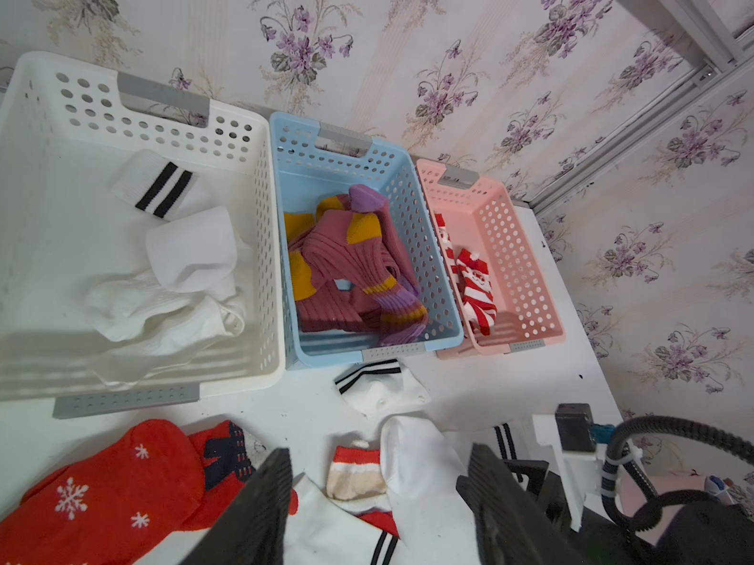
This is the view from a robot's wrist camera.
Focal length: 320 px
How far ahead of your fingertips is the blue basket at (314, 173), counting only the way the gripper faces? 43.5 centimeters in the pointing direction.
Estimate the left/right move needed to align the gripper with the white basket at (51, 234). Approximately 31.4 centimeters to the left.
What lateral offset separates the red snowflake sock at (104, 508) from the gripper's fingertips? It comes to 20.1 centimeters to the left.
If the end effector should aim straight at the blue basket at (314, 173), what in-plane move is needed? Translate 10.3 centimeters to the left and 0.6 centimeters up.
Is the white basket at (51, 234) beyond where the jaws end up after a 9.3 centimeters advance along their pointing direction? Yes or no? Yes.
In the wrist image, what vertical offset does the red snowflake sock at (104, 508) have from the end effector's pointing axis? 15.4 centimeters down in the wrist view.
